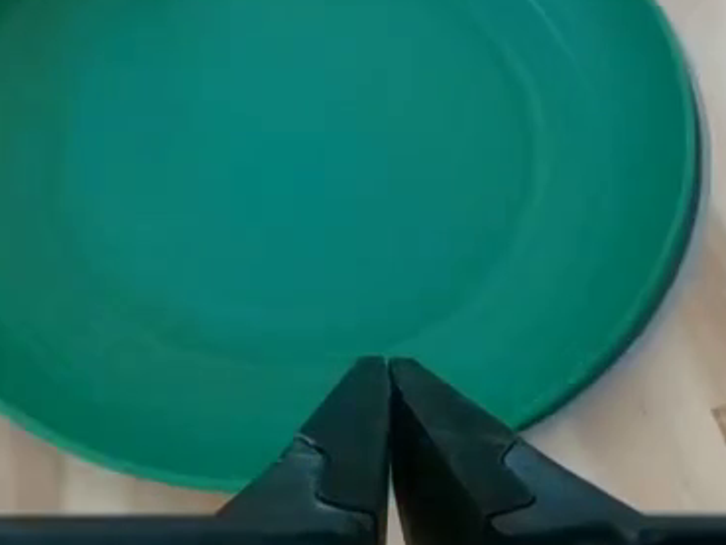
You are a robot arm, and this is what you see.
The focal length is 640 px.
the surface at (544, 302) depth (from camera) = 201 millimeters
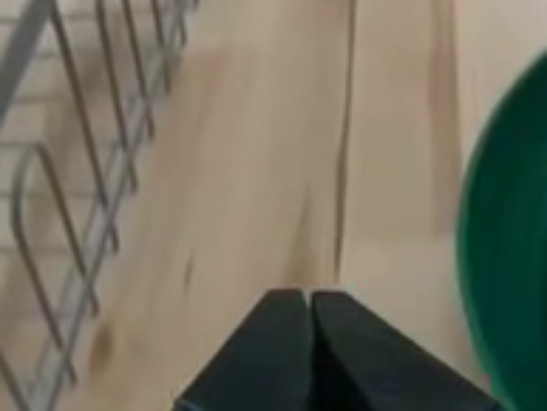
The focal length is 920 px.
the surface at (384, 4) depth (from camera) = 419 millimeters
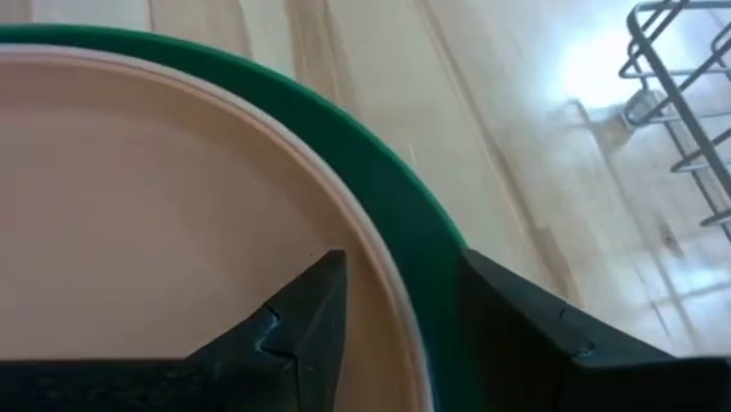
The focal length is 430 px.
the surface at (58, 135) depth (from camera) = 124 millimeters
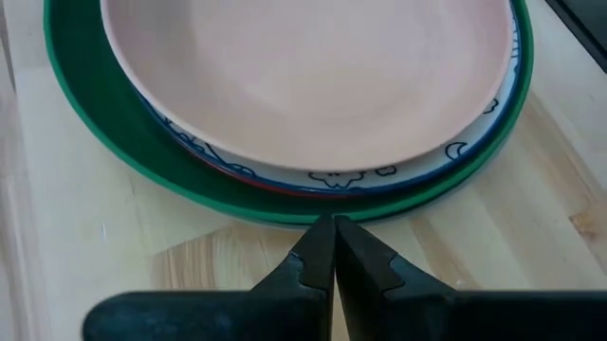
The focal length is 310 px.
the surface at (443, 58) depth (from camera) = 166 millimeters
